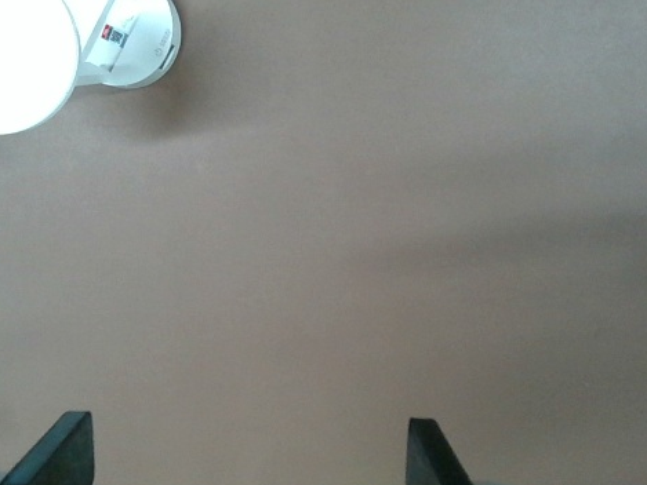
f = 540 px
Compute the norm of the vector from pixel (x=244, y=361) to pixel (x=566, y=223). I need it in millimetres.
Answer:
400
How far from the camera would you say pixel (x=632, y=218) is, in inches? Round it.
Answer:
24
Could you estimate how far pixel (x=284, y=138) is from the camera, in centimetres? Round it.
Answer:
58
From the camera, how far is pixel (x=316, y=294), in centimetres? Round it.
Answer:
62
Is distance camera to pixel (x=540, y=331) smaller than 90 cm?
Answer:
yes
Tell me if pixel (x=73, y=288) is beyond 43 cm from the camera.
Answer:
yes
